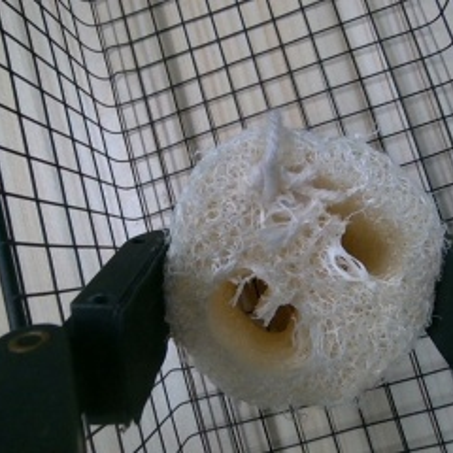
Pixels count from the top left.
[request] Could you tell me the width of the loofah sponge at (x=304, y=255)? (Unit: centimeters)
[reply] The loofah sponge at (x=304, y=255): about 5.2 cm.
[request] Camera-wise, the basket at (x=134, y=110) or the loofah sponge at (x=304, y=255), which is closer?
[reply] Closer: the loofah sponge
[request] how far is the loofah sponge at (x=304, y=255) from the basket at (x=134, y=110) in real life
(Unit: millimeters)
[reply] About 139 mm apart.
